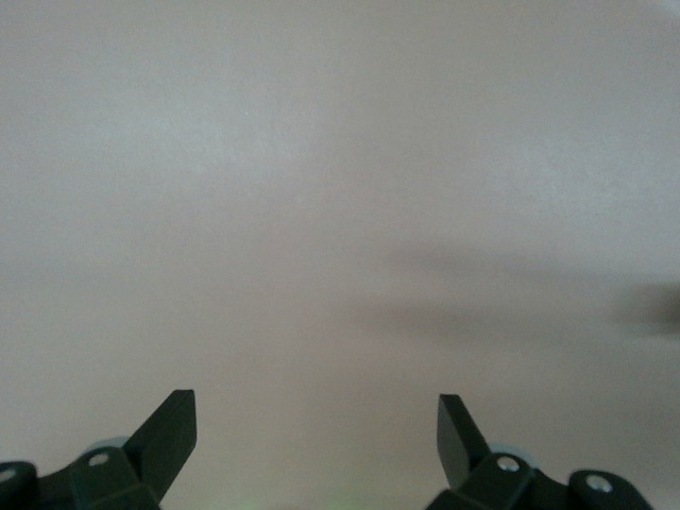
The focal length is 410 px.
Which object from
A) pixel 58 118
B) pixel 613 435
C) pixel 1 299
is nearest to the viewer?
pixel 58 118

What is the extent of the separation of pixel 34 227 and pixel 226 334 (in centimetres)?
31.6

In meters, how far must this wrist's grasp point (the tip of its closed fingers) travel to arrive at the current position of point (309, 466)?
0.571

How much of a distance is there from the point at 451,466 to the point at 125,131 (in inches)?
23.90

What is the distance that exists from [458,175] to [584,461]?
515 millimetres

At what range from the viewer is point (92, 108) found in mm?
566

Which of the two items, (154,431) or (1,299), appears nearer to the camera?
(154,431)

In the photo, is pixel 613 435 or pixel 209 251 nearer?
pixel 209 251

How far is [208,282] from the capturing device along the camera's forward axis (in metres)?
0.610

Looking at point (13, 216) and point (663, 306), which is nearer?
point (13, 216)

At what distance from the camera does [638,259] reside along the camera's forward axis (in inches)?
24.21

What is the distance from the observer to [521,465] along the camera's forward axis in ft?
0.335

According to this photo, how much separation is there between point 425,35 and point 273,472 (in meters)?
0.697

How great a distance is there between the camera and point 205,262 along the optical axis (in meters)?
0.605

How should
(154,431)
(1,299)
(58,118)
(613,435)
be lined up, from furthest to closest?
(613,435)
(1,299)
(58,118)
(154,431)

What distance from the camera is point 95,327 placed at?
61.8 centimetres

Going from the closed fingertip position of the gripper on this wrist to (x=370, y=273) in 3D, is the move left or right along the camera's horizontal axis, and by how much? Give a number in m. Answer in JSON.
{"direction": "right", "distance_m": 0.050}

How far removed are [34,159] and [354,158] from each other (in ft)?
1.480

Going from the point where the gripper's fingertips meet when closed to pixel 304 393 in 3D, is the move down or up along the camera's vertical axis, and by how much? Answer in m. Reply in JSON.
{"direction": "down", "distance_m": 0.147}

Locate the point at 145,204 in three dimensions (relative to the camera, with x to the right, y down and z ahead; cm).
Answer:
(-28.5, -7.9, 58.9)

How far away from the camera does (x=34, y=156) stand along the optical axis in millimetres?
575

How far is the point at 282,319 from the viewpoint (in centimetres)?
62.1

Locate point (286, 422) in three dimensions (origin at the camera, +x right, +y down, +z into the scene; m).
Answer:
(-0.090, 0.258, 0.650)

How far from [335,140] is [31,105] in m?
0.422

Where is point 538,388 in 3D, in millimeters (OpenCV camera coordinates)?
(308, 204, 647)

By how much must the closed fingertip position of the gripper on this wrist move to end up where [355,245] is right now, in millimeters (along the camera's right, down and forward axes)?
(28, -82, 440)

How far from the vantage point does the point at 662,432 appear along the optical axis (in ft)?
2.183
